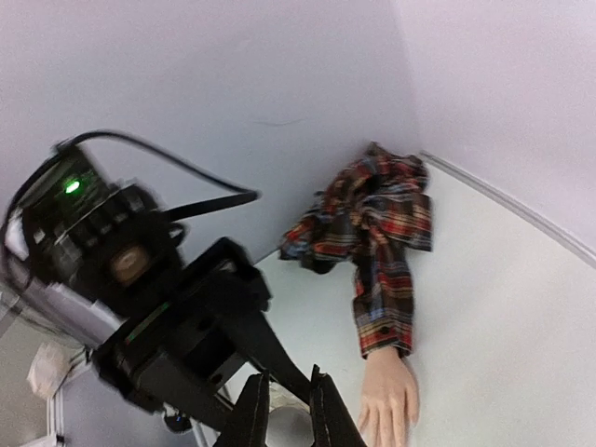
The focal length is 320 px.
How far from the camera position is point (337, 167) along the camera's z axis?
0.760 metres

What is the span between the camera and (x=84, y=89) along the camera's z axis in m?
0.442

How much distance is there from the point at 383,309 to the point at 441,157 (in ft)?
1.668

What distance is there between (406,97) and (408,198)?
0.964 ft

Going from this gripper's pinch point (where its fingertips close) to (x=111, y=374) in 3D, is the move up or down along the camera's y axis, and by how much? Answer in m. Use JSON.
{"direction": "down", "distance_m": 0.022}

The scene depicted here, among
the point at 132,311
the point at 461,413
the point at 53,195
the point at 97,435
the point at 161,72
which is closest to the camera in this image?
the point at 132,311

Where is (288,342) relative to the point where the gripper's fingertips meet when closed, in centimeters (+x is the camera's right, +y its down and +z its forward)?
(-0.8, 17.7, 49.9)

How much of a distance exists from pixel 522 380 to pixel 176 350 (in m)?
0.522

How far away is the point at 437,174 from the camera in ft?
2.511

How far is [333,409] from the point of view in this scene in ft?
0.236

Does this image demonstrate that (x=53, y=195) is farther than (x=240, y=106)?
No

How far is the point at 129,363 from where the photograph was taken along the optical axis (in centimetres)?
12.4

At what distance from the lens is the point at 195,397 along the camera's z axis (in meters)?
0.125

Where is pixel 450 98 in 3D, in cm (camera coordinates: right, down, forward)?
(36.9, -29.2, 64.4)

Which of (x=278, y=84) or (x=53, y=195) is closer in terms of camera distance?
(x=53, y=195)

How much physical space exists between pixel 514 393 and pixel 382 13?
78.8 centimetres

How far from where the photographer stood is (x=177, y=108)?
535 mm

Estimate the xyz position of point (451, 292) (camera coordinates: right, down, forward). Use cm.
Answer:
(29.8, 12.8, 54.0)

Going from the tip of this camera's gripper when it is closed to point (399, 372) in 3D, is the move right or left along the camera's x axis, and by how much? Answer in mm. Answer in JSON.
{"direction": "right", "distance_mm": 167}

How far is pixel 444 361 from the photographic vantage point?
457 millimetres

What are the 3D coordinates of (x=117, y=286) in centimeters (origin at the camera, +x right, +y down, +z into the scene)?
(-5.6, 2.0, 9.3)

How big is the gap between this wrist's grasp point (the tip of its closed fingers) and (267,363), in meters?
0.038

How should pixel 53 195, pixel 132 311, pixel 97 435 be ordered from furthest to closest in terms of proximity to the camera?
pixel 97 435 → pixel 53 195 → pixel 132 311

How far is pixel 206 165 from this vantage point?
2.022ft

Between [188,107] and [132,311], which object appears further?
[188,107]

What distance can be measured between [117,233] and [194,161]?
0.555m

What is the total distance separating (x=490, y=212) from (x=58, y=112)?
889 mm
